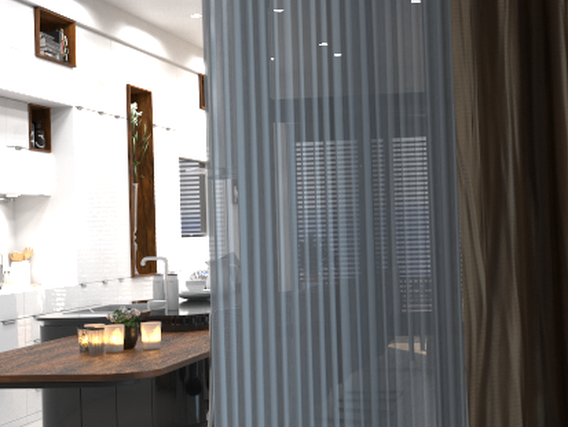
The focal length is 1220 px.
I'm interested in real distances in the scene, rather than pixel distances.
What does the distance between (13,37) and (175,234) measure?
3.93 meters

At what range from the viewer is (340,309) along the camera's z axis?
2504 mm

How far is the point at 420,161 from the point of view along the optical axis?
8.01 feet

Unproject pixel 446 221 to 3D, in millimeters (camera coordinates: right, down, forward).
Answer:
(325, 15, 2427)

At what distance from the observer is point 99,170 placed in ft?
34.3

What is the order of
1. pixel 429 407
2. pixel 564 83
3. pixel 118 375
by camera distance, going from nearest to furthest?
pixel 564 83 → pixel 429 407 → pixel 118 375

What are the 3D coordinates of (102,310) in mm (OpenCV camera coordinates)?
(-1150, 615, 7833)

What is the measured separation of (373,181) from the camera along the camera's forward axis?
249cm

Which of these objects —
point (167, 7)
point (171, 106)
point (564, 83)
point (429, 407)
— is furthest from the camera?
point (171, 106)

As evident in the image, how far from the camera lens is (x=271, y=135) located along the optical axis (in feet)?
8.31

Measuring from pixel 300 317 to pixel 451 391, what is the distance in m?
0.34

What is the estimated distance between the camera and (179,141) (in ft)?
41.5

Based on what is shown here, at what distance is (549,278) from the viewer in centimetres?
232

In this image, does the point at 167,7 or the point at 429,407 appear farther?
the point at 167,7

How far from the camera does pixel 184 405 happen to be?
677cm

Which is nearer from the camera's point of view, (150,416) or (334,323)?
(334,323)

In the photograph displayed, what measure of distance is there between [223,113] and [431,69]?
447mm

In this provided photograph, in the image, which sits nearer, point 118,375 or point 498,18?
point 498,18

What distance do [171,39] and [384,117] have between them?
10047mm

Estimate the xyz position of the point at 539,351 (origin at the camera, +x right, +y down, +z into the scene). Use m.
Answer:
(0.49, 0.26, 2.32)

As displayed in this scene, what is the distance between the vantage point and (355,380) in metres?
2.49

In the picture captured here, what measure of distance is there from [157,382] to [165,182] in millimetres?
5539

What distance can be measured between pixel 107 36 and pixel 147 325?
5.46 meters
